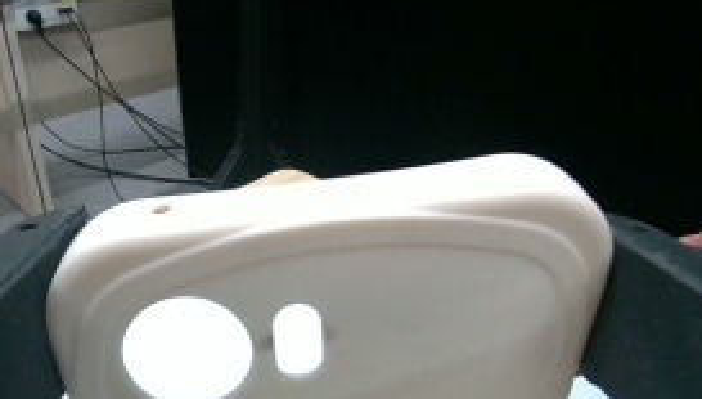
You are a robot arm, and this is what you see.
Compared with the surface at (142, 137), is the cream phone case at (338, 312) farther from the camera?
no

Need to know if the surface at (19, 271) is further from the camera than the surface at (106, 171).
no

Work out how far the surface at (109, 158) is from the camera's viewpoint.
2.0 m

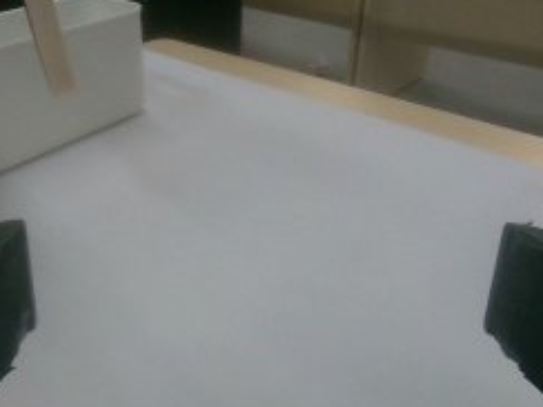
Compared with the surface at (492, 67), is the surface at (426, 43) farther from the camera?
no

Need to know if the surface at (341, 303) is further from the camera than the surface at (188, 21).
no

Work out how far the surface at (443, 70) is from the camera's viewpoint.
2.2 m

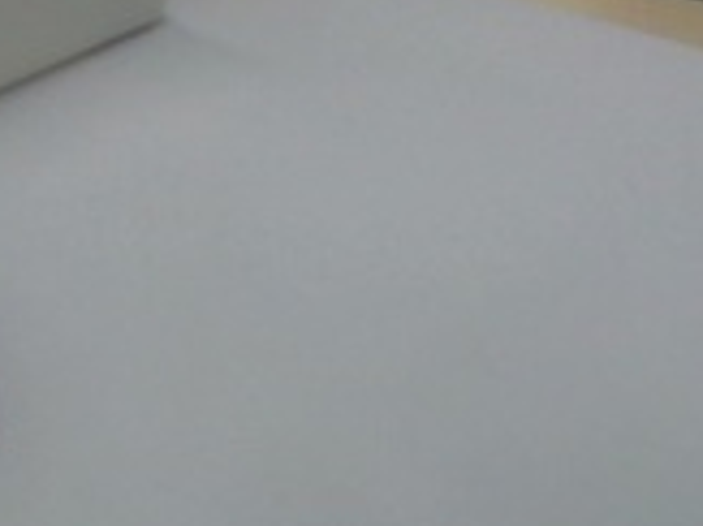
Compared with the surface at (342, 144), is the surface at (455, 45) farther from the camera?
yes

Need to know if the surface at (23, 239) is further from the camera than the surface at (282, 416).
yes

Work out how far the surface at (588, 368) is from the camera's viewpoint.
0.3 m

